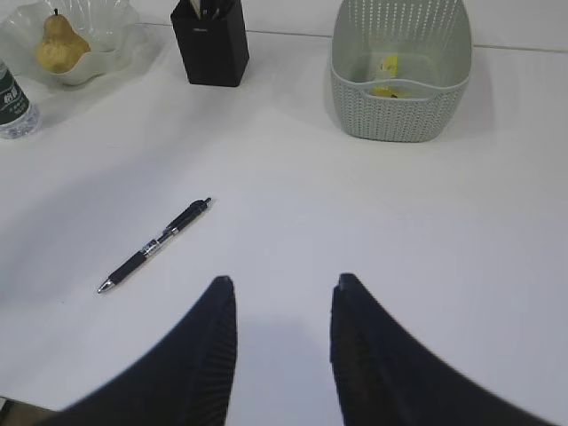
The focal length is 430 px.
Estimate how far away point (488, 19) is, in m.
0.67
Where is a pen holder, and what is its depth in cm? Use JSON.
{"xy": [214, 48], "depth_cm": 57.1}
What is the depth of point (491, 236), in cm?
44.2
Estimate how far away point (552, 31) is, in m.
0.64
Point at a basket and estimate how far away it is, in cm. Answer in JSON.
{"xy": [422, 33], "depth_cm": 60.3}
